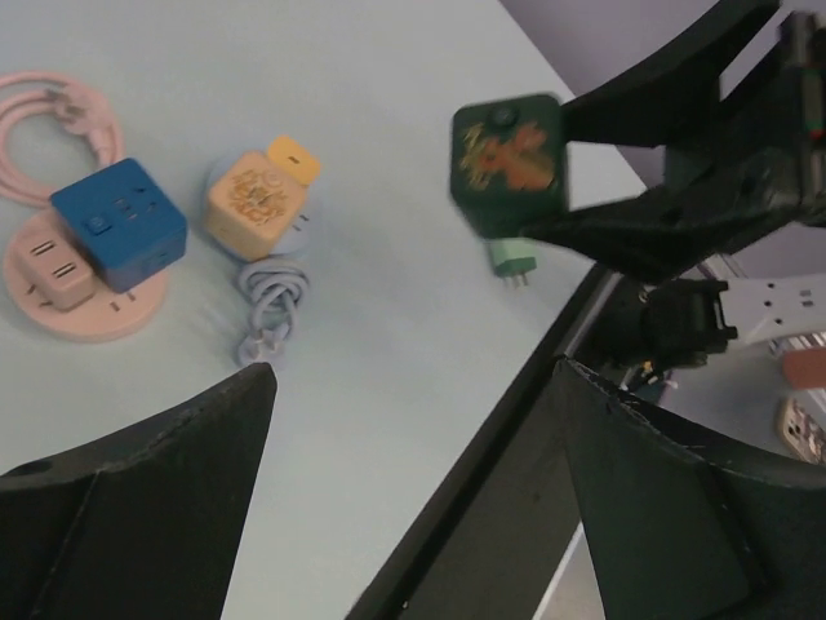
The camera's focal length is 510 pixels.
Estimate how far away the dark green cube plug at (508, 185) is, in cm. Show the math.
Real span ≈ 6.9 cm
Endpoints: (506, 99), (510, 236)
Span in the image = sqrt((510 - 506)^2 + (236 - 99)^2) = 137 px
Depth = focal length * real span / span in the image = 510 * 6.9 / 137 = 25.7 cm
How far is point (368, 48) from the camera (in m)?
0.560
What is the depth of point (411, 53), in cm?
58.7
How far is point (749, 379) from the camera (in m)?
0.732
